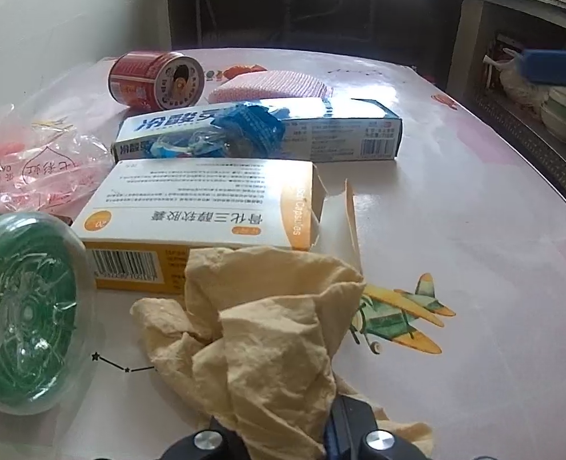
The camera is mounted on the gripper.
[request] Looking at this photo, what's the depth of the crumpled tan paper at pixel [264, 328]? Use cm.
[reply] That's 8.9cm.
[request] Range to the pink table at pixel [486, 226]? Use cm.
[reply] It's about 20.6cm away.
[request] closer to camera: the spot at [386, 399] or the spot at [120, 276]?
[reply] Closer: the spot at [386, 399]
[request] Along the viewing direction, how far away is the spot at [519, 399]? Use cm.
[reply] Its depth is about 11.5cm.
[request] Does the spot at [356, 327] appear closer to the camera than the spot at [193, 280] in this picture? (yes/no)
[reply] No
[request] What's the 3D distance the pink table at pixel [486, 226] to the crumpled tan paper at pixel [264, 328]? Use cm.
[reply] Approximately 18.5cm.
[request] Quick one: the spot at [473, 251] nearer the lens than the spot at [488, 396]? (yes/no)
[reply] No
[request] Say how far the spot at [356, 327] is from the spot at [519, 399]. Use cm.
[reply] My estimate is 8.4cm.
